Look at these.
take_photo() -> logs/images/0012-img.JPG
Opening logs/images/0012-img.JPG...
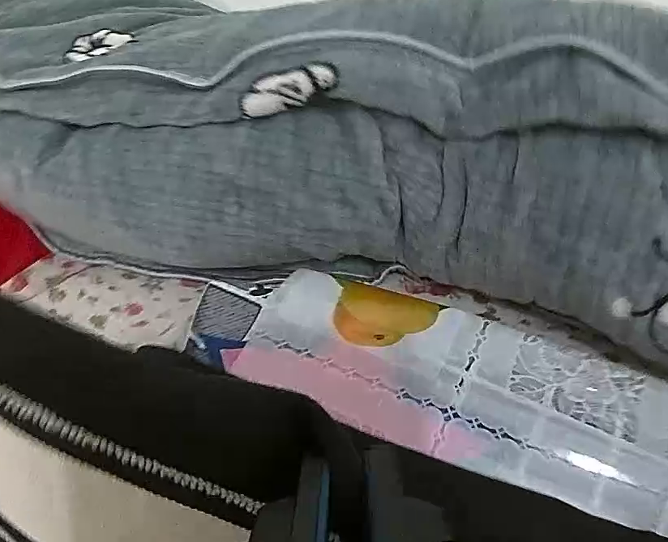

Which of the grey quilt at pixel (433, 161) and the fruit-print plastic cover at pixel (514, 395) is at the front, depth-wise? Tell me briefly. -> The fruit-print plastic cover is in front.
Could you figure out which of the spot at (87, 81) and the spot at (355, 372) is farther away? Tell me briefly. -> The spot at (87, 81), I'd say.
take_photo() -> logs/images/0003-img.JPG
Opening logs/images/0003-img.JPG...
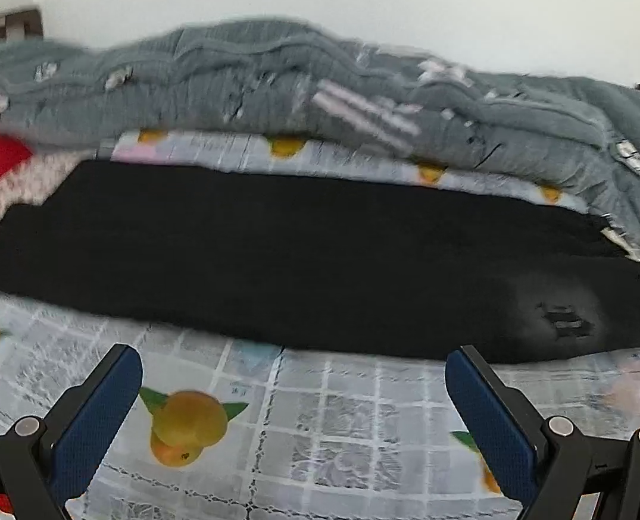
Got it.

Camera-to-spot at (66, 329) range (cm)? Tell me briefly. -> Around 30.2 cm.
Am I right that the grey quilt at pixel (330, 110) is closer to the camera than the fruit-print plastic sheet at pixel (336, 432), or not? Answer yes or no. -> No.
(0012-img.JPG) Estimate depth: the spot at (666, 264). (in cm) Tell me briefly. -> Approximately 23.6 cm.
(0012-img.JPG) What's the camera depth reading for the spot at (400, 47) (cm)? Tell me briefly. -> 30.1 cm, roughly.
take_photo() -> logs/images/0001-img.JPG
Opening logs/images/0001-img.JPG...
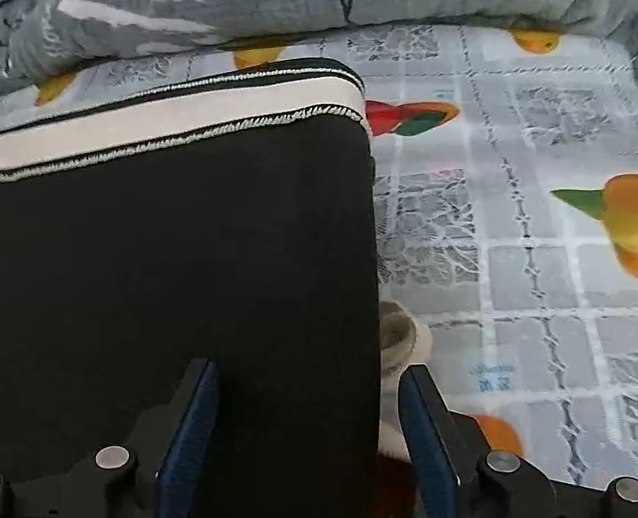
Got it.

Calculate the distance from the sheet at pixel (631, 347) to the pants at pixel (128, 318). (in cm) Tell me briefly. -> approx 18.5 cm
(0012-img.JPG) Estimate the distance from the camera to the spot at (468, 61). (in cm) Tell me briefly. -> The camera is 29.1 cm from the spot at (468, 61).
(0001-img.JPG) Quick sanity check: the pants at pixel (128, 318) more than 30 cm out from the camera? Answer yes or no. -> No.
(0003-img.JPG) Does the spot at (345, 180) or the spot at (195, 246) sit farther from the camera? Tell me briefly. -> The spot at (345, 180), it's more distant.
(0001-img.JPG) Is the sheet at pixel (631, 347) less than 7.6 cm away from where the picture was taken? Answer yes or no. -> No.
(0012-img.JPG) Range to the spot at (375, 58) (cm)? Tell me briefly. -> About 30.2 cm.
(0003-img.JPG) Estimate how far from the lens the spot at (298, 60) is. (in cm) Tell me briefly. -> It's 55.2 cm away.
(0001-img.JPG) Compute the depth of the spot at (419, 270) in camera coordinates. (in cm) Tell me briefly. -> About 19.0 cm.
